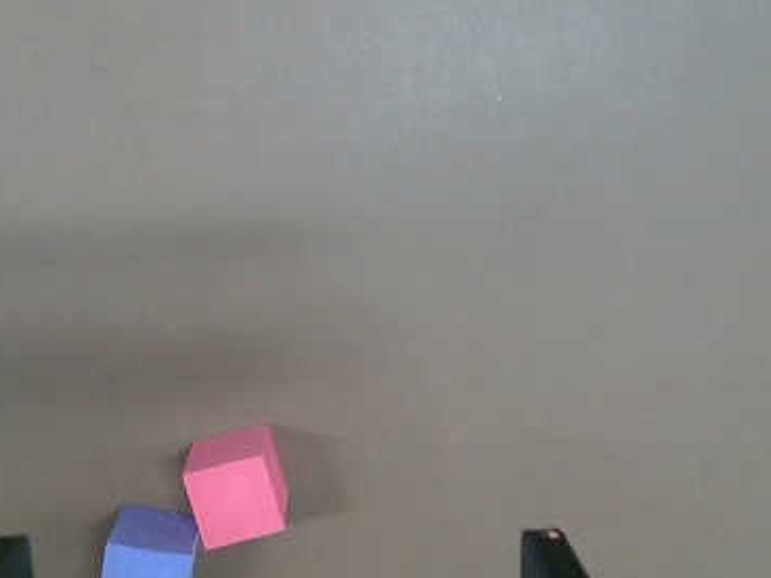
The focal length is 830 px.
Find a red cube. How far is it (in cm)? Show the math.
Location: (234, 489)
Edge pixels: (223, 435), (249, 539)
Span in the image = √((249 − 223)² + (539 − 435)²) = 107 px
True span ≈ 7.7 cm
Distance = focal length × true span ÷ span in the image = 830 × 7.7 ÷ 107 = 59.7 cm
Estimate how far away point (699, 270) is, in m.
0.611
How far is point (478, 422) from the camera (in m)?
0.631
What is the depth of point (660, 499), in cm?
63.9
